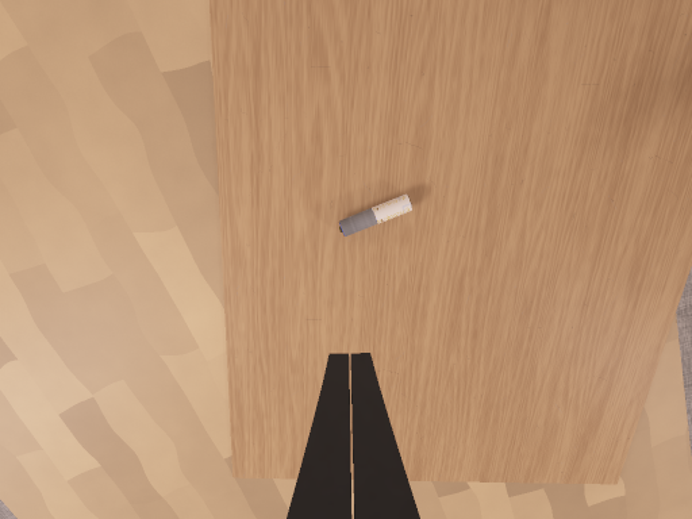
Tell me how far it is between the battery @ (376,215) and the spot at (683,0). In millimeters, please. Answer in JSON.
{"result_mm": 201}
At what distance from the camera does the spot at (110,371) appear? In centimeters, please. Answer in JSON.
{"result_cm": 24.0}
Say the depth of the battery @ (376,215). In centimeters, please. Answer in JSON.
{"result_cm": 20.3}
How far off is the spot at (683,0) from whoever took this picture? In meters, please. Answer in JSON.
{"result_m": 0.186}
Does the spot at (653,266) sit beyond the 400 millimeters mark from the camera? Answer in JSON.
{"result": false}
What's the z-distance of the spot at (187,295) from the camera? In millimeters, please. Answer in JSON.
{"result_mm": 227}
